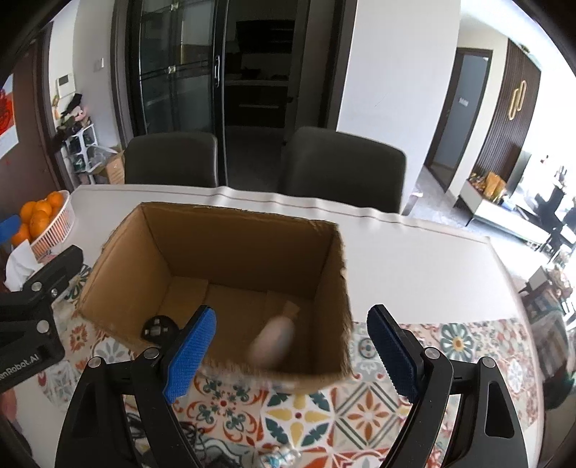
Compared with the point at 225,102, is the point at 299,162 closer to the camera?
Yes.

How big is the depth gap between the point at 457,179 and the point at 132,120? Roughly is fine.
About 36 in.

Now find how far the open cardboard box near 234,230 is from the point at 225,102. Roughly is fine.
About 129 in.

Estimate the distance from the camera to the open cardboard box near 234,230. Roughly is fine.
About 9 in.

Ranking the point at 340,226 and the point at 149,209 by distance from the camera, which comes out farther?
The point at 340,226.

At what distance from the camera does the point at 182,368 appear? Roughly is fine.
About 3 in.

